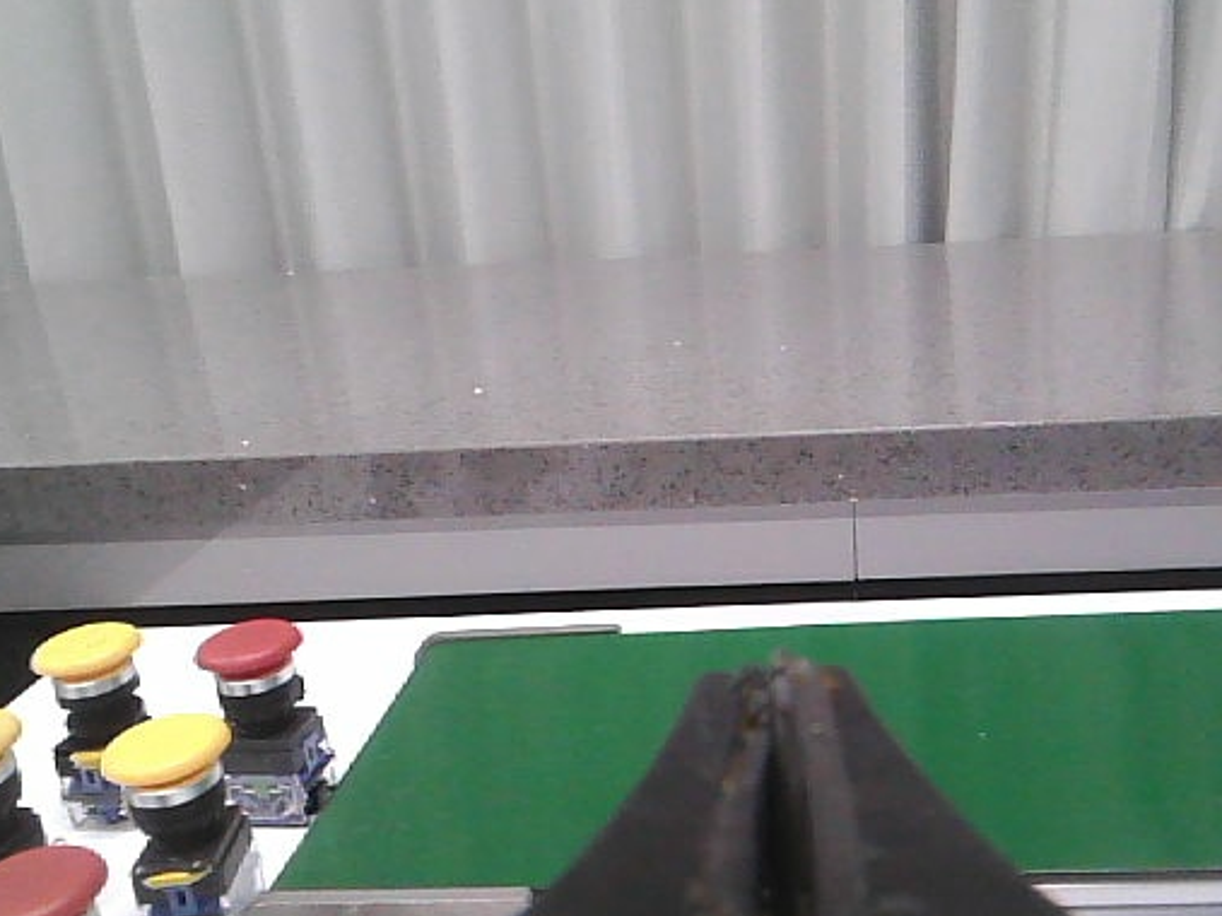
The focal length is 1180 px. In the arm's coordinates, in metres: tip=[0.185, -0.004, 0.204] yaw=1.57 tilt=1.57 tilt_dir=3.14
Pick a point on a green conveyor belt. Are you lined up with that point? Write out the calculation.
Green conveyor belt: at (1076, 724)
Spot straight below the gripper: below the image
Offset right in the image ≈ 0.104 m
Offset up in the image ≈ 0.229 m
Image right, in the arm's axes = (cos(yaw), sin(yaw)) = (cos(1.57), sin(1.57)) = (0.001, 1.000)
Image up, in the arm's axes = (-sin(yaw), cos(yaw)) = (-1.000, 0.001)
Move = offset right × image right + offset up × image up = 0.104 × (0.001, 1.000) + 0.229 × (-1.000, 0.001) = (-0.229, 0.104) m
Goal = tip + move = (0.185, -0.004) + (-0.229, 0.104) = (-0.044, 0.100) m
Distance to move = √((-0.229)² + 0.104²) = 0.252 m
Lined up (within 0.02 m)? 0.252 ≥ 0.02, so no
